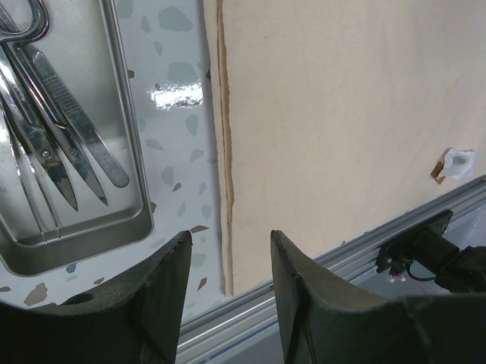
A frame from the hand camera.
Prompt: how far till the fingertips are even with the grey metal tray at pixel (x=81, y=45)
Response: 8.4 centimetres

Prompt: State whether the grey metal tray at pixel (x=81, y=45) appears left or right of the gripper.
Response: left

